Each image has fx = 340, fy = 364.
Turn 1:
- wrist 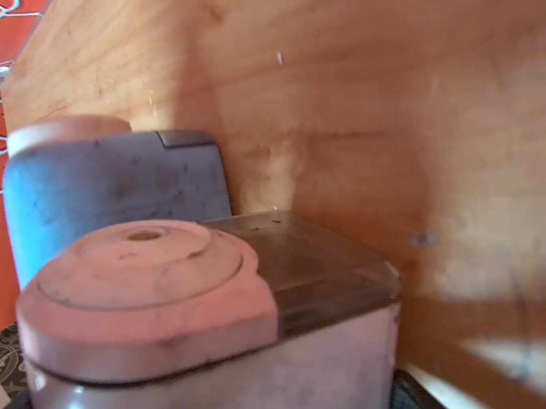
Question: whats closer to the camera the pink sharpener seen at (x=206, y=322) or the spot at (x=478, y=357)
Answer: The pink sharpener seen at (x=206, y=322).

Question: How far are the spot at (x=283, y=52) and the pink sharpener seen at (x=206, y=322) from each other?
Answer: About 9.4 centimetres.

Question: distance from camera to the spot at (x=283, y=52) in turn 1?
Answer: About 12.1 centimetres.

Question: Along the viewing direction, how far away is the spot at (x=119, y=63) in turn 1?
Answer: About 21.5 centimetres.

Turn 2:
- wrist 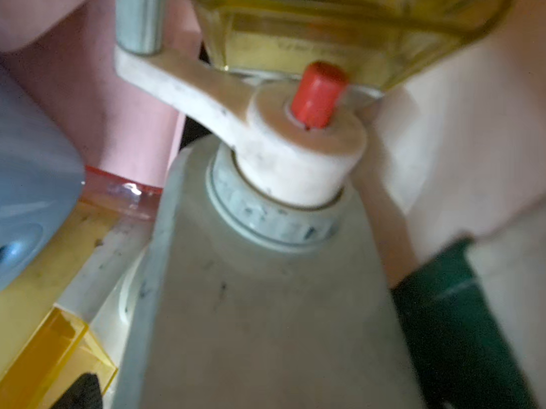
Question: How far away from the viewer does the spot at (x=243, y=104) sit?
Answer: About 7.7 centimetres.

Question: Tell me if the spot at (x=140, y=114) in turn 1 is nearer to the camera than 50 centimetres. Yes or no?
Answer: Yes.

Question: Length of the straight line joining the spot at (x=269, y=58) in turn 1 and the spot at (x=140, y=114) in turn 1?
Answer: About 11.5 centimetres.

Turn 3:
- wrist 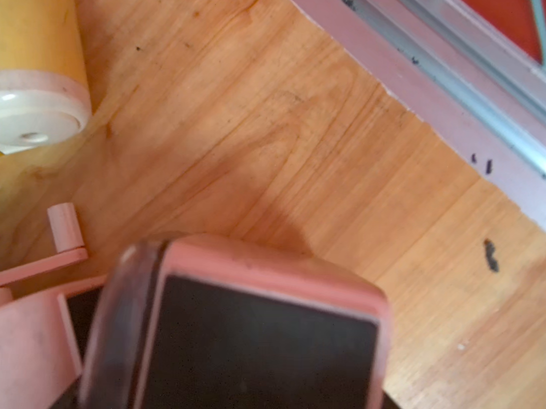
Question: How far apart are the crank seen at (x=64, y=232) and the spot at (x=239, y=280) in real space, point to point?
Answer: About 11.3 centimetres.

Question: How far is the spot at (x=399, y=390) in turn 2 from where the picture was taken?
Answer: About 6.8 centimetres.

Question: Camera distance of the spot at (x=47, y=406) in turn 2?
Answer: About 9.8 centimetres.

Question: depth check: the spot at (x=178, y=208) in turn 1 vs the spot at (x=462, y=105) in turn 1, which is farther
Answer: The spot at (x=178, y=208) in turn 1.

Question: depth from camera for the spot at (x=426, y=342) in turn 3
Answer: About 15.1 centimetres.

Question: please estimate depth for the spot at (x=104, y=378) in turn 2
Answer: About 11.3 centimetres.

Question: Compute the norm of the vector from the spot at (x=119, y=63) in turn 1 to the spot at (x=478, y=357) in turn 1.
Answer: About 23.4 centimetres.

